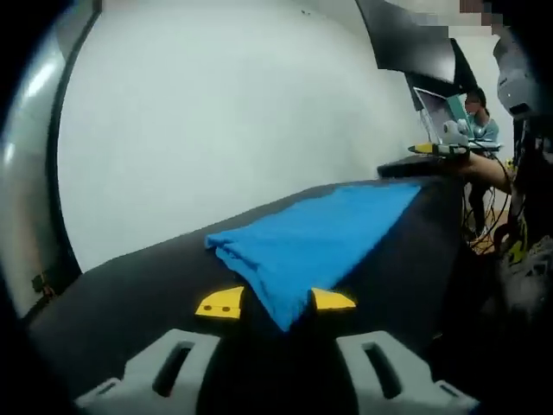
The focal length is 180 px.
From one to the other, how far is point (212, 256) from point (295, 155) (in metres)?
0.689

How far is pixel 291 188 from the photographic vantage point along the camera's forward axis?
868 mm

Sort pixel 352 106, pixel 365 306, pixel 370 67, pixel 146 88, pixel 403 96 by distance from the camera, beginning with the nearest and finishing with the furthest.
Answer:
pixel 365 306
pixel 146 88
pixel 352 106
pixel 370 67
pixel 403 96

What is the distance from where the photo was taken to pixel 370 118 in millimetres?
1253

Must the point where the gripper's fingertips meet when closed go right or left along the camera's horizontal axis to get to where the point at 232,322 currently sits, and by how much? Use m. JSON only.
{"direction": "left", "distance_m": 0.019}

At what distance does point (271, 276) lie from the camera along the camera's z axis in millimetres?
168

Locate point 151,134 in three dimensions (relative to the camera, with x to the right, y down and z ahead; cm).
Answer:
(-48.4, -27.5, 52.5)

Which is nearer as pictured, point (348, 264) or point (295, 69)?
point (348, 264)

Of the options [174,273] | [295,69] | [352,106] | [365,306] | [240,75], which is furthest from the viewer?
[352,106]

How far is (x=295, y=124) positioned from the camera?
2.847 feet

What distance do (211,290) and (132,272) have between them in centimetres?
27.4

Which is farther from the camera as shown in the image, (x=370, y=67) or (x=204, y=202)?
(x=370, y=67)

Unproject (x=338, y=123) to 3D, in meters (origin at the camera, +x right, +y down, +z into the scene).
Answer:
(0.374, -0.538, 1.039)

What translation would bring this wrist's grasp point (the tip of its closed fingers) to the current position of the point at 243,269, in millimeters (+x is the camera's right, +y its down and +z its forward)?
(-43, 27, 94)

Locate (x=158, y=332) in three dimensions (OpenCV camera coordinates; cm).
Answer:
(-12.0, 12.4, 11.9)

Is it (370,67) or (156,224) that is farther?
(370,67)

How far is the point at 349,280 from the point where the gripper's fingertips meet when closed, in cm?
7.4

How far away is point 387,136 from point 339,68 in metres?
0.768

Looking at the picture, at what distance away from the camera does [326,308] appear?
83 millimetres

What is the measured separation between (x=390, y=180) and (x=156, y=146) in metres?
0.883

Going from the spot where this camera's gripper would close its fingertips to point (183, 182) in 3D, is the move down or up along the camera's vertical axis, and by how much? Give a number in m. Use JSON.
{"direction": "up", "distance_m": 0.142}

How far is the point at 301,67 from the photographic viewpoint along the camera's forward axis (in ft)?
2.894

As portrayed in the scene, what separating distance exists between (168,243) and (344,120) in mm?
1197

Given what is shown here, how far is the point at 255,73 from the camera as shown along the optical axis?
0.732 metres

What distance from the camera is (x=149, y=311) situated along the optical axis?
154 mm

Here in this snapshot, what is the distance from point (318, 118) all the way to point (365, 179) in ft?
1.866

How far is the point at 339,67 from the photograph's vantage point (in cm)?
106.7
